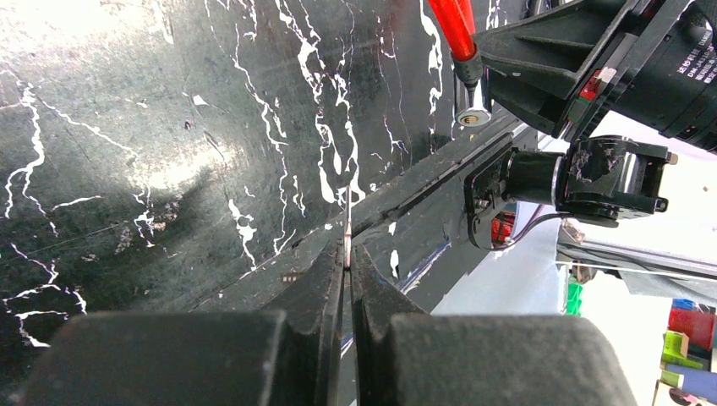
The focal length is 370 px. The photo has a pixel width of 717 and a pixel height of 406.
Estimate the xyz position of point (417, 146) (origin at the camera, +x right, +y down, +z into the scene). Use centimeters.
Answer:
(5.6, -5.1, 31.4)

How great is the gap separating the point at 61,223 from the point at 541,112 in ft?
0.916

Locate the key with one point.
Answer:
[348,221]

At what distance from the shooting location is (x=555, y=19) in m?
0.230

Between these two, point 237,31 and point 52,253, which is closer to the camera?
point 52,253

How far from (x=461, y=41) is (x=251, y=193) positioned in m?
0.148

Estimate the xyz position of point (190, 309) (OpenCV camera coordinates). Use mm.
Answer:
(-83, 53, 188)

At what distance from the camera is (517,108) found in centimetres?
26.0

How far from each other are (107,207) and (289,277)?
11.2cm

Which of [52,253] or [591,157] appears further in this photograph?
[591,157]

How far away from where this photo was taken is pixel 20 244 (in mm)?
135

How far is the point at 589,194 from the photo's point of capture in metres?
0.359

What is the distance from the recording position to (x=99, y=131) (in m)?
0.148

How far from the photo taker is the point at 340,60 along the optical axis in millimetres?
236

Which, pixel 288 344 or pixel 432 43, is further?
pixel 432 43

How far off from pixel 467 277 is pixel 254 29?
0.348 metres

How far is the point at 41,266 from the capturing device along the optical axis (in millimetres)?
141

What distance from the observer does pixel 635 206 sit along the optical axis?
0.340 meters
